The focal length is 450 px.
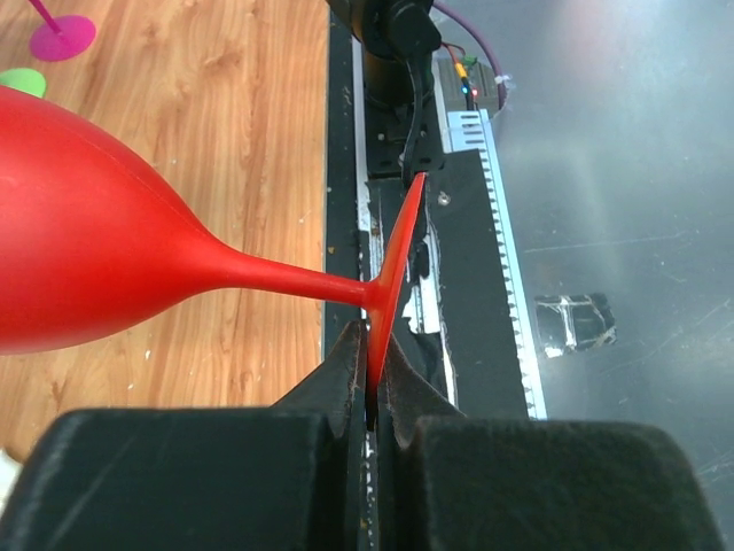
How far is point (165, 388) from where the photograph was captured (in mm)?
336

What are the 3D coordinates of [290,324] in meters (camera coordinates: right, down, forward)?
(-0.065, 0.035, 0.352)

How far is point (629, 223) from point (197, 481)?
0.414 metres

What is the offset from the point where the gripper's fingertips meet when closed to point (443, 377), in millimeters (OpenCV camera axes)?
(51, 53, 178)

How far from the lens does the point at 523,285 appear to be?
1.163ft

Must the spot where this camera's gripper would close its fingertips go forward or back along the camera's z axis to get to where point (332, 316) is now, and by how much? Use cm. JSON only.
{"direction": "forward", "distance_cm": 20.8}

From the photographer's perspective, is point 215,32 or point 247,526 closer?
point 247,526

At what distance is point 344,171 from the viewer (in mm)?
417

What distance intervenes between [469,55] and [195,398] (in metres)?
0.414

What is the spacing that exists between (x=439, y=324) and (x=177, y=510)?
321 mm

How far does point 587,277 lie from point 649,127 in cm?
17.4

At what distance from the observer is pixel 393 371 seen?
0.101 metres

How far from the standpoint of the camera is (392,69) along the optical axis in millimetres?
379

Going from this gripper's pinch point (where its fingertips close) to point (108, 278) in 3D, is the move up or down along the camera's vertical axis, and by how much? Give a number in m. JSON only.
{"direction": "up", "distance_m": 0.019}

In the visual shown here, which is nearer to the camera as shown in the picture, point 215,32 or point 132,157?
point 132,157

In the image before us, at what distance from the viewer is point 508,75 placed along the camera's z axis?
1.473ft

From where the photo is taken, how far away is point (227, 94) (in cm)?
45.9

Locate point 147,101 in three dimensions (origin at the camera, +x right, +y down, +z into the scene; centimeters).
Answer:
(-23.5, -18.4, 46.0)

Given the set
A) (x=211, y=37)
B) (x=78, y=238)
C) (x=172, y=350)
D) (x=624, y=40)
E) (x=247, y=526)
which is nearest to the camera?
(x=247, y=526)

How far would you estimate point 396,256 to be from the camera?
11.8 centimetres

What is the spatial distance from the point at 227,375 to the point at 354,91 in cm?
30.2

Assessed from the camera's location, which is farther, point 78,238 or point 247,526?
point 78,238

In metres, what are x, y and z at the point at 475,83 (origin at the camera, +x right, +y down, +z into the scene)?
(0.101, -0.196, 0.446)

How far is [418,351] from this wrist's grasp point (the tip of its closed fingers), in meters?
0.195

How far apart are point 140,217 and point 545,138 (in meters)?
0.388

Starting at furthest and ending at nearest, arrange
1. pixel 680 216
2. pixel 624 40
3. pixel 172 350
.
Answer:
pixel 624 40 > pixel 680 216 > pixel 172 350

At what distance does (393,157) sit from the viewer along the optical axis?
16.02 inches
